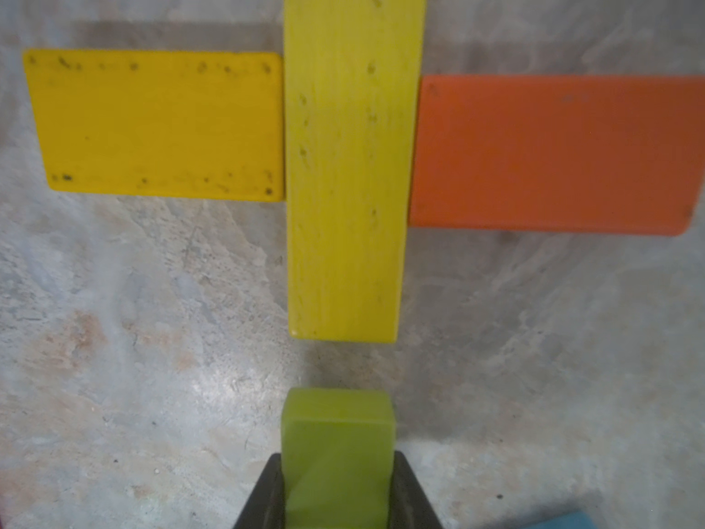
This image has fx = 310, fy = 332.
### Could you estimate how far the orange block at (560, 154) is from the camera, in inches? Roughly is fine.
approximately 3 inches

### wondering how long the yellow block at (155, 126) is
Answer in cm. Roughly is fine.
approximately 6 centimeters

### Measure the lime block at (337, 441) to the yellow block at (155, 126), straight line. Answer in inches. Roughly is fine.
approximately 3 inches

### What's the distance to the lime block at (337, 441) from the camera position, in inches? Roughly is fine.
approximately 3 inches

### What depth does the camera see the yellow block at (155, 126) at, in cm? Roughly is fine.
approximately 7 centimeters

